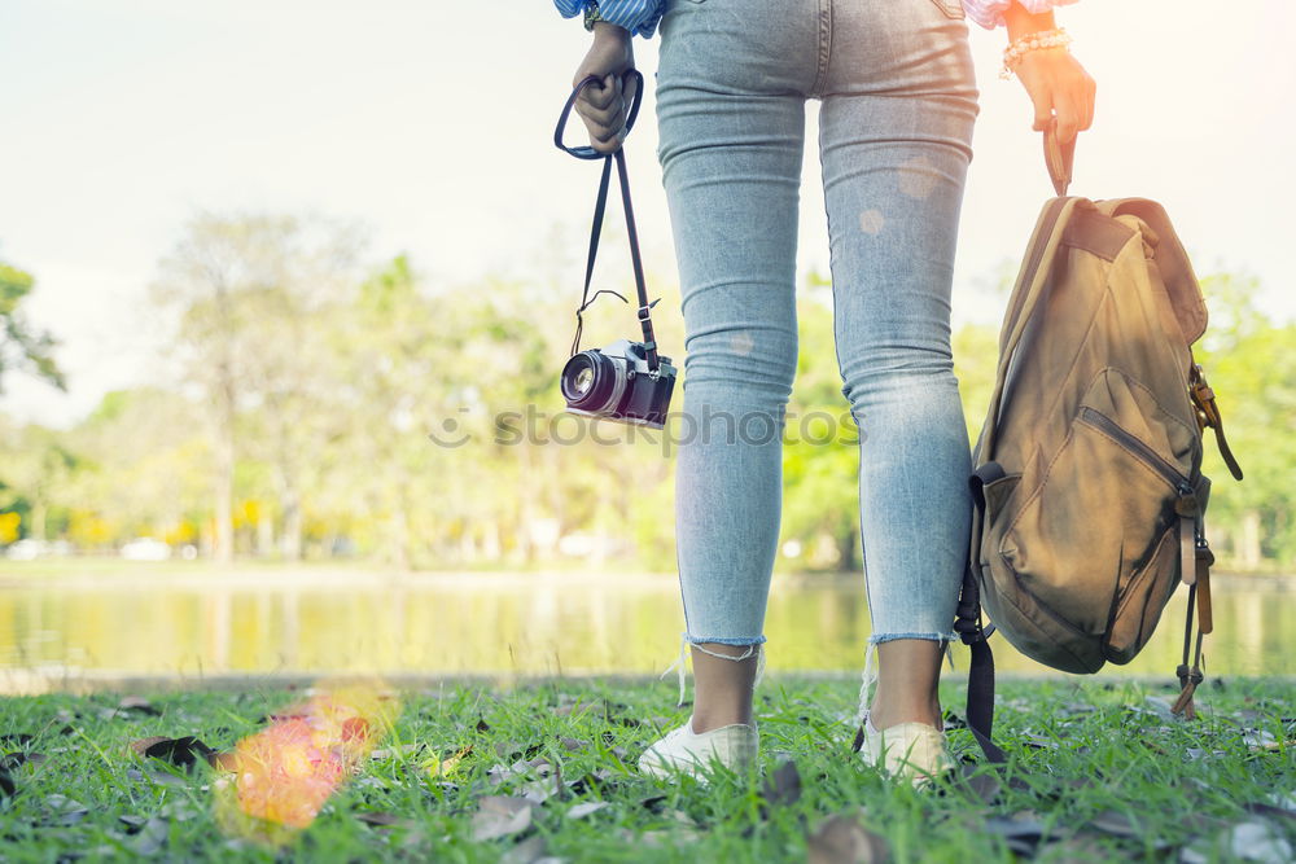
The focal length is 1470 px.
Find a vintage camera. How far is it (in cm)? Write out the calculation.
Pixel: (620, 384)
Edges: (563, 376), (673, 389)
Size in the image = √((673 - 563)² + (389 - 376)²) = 111 px
Actual size ≈ 13.8 cm
Distance from the camera = focal length · actual size / size in the image = 1470 · 13.8 / 111 = 182.8 cm
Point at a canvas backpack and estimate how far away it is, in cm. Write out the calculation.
Pixel: (1090, 451)
Edges: (1002, 757), (1121, 202)
Size in the image = √((1121 - 1002)² + (757 - 202)²) = 568 px
Actual size ≈ 63.8 cm
Distance from the camera = focal length · actual size / size in the image = 1470 · 63.8 / 568 = 165.1 cm
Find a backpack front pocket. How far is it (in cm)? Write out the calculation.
Pixel: (1106, 513)
Edges: (1082, 630), (1134, 381)
Size in the image = √((1134 - 1082)² + (630 - 381)²) = 254 px
Actual size ≈ 28.2 cm
Distance from the camera = focal length · actual size / size in the image = 1470 · 28.2 / 254 = 163.2 cm
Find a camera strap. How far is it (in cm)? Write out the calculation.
Pixel: (603, 209)
Edges: (595, 77), (649, 369)
Size in the image = √((649 - 595)² + (369 - 77)²) = 297 px
Actual size ≈ 37.5 cm
Distance from the camera = focal length · actual size / size in the image = 1470 · 37.5 / 297 = 185.6 cm
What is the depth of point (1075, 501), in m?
1.624
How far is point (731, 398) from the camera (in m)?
1.733
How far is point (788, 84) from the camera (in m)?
1.746
